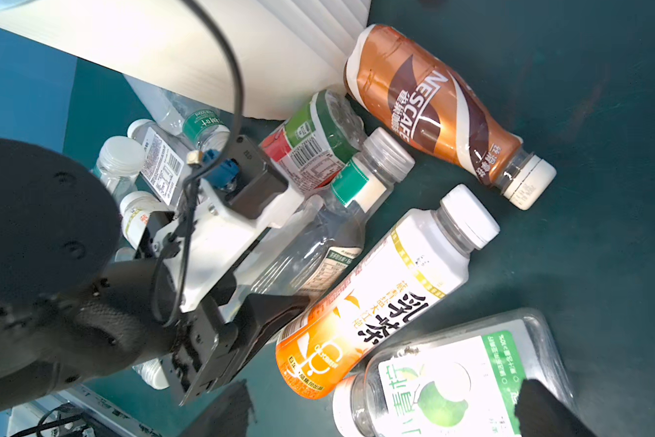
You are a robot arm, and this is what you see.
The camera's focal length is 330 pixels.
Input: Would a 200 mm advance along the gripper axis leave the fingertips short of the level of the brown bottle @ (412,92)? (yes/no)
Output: No
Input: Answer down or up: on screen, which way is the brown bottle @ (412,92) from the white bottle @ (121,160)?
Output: Up
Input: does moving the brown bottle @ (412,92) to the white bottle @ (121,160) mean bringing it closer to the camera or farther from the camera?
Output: Farther
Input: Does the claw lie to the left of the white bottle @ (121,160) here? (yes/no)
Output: No
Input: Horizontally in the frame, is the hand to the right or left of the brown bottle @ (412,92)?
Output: Left
